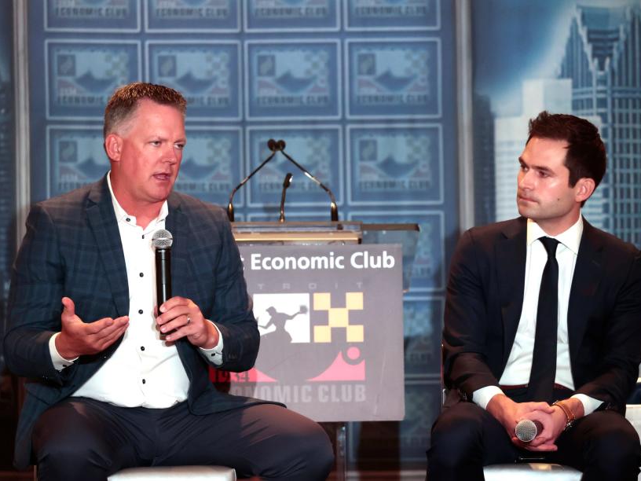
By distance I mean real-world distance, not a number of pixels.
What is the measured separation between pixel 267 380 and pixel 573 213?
4.23 feet

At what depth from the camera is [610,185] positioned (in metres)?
10.3

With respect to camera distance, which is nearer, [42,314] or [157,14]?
[42,314]

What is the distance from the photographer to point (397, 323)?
6.48 metres

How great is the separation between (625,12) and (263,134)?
2107mm

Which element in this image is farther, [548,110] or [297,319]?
[548,110]

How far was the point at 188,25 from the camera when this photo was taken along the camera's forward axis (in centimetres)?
1041

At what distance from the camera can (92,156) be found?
10338 millimetres

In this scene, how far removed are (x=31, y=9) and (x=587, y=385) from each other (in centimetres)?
567

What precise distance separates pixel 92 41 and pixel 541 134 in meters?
4.97

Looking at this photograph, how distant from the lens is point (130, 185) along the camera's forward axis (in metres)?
5.17

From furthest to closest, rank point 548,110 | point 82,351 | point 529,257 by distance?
point 548,110, point 529,257, point 82,351

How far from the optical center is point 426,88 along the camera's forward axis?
408 inches

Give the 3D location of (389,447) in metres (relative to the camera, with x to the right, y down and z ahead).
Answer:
(0.38, 1.14, 10.26)

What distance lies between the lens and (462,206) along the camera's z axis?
1034 centimetres

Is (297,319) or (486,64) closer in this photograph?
(297,319)

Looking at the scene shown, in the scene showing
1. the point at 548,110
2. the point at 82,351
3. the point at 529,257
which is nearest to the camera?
the point at 82,351

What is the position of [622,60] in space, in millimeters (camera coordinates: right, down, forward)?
(1653, -982, 10237)

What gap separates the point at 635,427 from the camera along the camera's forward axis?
20.4ft

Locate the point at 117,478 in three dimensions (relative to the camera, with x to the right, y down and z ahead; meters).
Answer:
(-0.49, 0.57, 4.46)

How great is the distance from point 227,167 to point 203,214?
502 cm

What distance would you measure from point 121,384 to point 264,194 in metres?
5.48

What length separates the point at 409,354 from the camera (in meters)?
10.3
